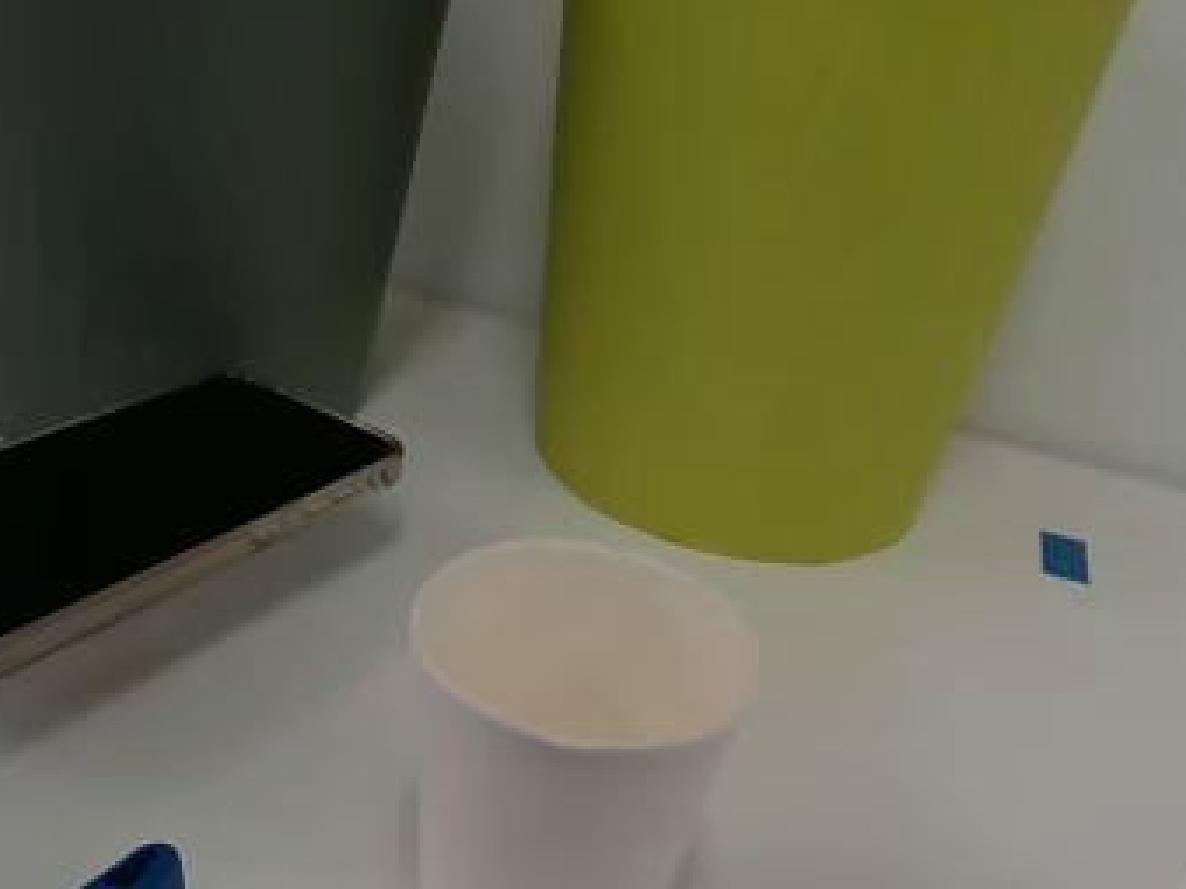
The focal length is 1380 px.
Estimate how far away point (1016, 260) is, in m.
0.475
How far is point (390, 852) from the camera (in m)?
0.328
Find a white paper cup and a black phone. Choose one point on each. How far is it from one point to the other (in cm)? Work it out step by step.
White paper cup: pixel (575, 764), depth ≈ 25.1 cm
Black phone: pixel (106, 512), depth ≈ 36.3 cm
Difference in the image plane ≈ 14.1 cm
Depth difference = 36.3 - 25.1 = 11.2 cm
Total distance = sqrt(difference in the image plane^2 + depth difference^2) = sqrt(14.1^2 + 11.2^2) = 18.0 cm
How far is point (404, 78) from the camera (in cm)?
46.5
